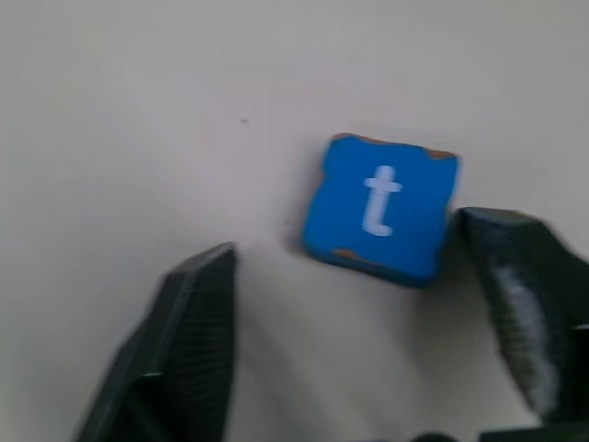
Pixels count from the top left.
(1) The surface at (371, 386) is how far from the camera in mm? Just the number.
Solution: 97
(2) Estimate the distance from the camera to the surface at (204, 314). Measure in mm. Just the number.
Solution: 78
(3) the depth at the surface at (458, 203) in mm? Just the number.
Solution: 108
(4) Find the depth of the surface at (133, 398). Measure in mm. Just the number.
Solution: 63
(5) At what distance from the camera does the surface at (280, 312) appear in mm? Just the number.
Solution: 105
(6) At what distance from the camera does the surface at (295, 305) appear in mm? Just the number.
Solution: 105
